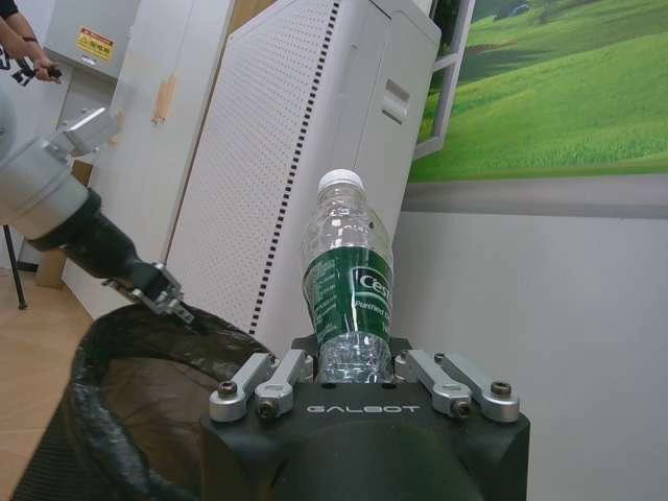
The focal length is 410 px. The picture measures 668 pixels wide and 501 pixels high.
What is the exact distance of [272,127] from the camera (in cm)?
82.4

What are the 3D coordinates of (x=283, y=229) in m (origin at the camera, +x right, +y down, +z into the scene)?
(-0.083, -0.044, 0.730)

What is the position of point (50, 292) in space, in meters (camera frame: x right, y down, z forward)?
(-1.444, 0.203, 2.095)

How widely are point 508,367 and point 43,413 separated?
1029 mm

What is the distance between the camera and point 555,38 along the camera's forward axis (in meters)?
0.942

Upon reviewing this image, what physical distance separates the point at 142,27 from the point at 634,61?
210.9 cm

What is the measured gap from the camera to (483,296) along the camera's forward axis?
941 mm

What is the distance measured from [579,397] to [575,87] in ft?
2.125

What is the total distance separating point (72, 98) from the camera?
2.405m

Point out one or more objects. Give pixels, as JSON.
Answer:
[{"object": "bottle", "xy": [348, 277]}]

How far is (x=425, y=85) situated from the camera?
35.79 inches

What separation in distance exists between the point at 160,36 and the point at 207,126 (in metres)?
0.934

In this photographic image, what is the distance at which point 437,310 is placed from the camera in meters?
1.027

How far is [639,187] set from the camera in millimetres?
755

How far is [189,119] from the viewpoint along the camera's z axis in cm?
122.6

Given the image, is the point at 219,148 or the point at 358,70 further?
the point at 219,148

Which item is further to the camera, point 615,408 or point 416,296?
point 416,296

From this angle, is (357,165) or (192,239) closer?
(357,165)
